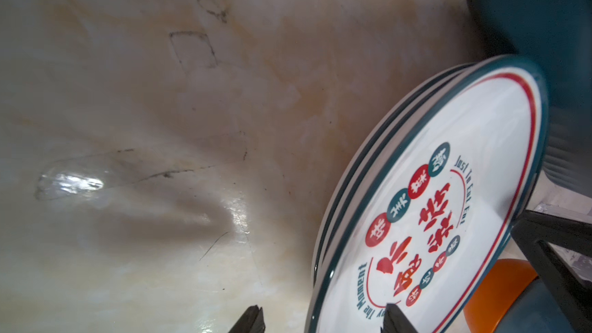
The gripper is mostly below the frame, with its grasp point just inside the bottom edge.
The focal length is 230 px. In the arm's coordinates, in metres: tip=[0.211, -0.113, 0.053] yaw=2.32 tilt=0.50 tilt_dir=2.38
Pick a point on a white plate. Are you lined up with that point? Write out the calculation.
White plate: pixel (333, 209)
Spot straight below the gripper: (317, 321)
Gap right in the image ≈ 0.016 m
Gap up in the image ≈ 0.039 m
Image right, in the arm's axes = (cos(yaw), sin(yaw)) = (cos(2.32), sin(2.32)) = (-0.681, 0.732)
Image up, in the arm's axes = (-sin(yaw), cos(yaw)) = (-0.732, -0.681)
Move = gap right × image right + gap up × image up = 0.016 × (-0.681, 0.732) + 0.039 × (-0.732, -0.681) = (-0.039, -0.015) m
Goal = tip + move = (0.211, -0.113) + (-0.039, -0.015) = (0.172, -0.128) m
Length of the move = √((-0.039)² + (-0.015)²) = 0.042 m
Lined up (within 0.02 m)? 0.042 ≥ 0.02, so no
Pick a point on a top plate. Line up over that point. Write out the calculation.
Top plate: pixel (443, 185)
Spot straight below the gripper: (317, 321)
Gap right in the image ≈ 0.089 m
Gap up in the image ≈ 0.033 m
Image right, in the arm's axes = (cos(yaw), sin(yaw)) = (cos(2.32), sin(2.32)) = (-0.681, 0.732)
Image up, in the arm's axes = (-sin(yaw), cos(yaw)) = (-0.732, -0.681)
Move = gap right × image right + gap up × image up = 0.089 × (-0.681, 0.732) + 0.033 × (-0.732, -0.681) = (-0.085, 0.043) m
Goal = tip + move = (0.211, -0.113) + (-0.085, 0.043) = (0.126, -0.070) m
Length of the move = √((-0.085)² + 0.043²) = 0.095 m
Lined up before moving (within 0.02 m)? 0.095 ≥ 0.02, so no
